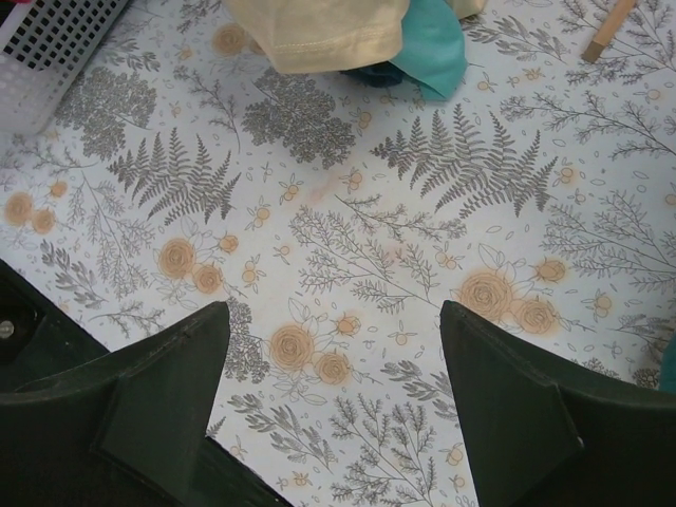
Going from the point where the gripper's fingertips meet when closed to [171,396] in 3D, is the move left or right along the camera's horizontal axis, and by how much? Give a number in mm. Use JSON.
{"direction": "left", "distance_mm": 38}

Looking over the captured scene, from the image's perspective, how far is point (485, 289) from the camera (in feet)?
1.123

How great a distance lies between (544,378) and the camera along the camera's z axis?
8.0cm

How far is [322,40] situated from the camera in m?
0.219

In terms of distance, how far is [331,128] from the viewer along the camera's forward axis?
0.395 m

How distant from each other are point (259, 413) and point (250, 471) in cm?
5.0

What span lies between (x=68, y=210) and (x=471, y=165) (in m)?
0.421

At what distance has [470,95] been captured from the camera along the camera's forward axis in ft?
1.217

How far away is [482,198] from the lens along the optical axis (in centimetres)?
35.5

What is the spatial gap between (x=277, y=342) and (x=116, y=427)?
303 millimetres

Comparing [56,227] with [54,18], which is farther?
[56,227]

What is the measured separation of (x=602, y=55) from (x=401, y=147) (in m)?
0.186

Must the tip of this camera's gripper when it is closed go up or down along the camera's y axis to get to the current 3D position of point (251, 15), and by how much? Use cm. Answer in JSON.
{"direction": "up", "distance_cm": 15.3}

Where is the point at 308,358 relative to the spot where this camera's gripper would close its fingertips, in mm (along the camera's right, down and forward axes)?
(-25, 69, 216)

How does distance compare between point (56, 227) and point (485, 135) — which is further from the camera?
point (56, 227)

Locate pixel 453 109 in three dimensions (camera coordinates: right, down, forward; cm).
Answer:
(10.4, -13.4, 37.2)

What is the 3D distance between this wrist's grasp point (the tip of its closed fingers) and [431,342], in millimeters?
217

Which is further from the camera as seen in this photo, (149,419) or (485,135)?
(485,135)

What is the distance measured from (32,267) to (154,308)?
16.3cm

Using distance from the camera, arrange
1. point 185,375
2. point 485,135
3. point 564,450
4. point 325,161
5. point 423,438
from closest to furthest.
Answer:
point 564,450 → point 185,375 → point 423,438 → point 485,135 → point 325,161

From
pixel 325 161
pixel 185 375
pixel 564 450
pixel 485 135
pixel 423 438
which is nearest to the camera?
pixel 564 450

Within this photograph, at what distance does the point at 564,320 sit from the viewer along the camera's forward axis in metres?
0.326

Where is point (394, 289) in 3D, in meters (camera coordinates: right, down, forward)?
(0.048, 0.027, 0.358)

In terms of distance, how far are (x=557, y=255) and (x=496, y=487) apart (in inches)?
11.06

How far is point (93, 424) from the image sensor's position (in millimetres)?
68

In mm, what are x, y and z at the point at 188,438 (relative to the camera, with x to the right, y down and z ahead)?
(-40, 48, 109)

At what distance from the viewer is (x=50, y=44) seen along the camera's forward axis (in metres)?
0.413
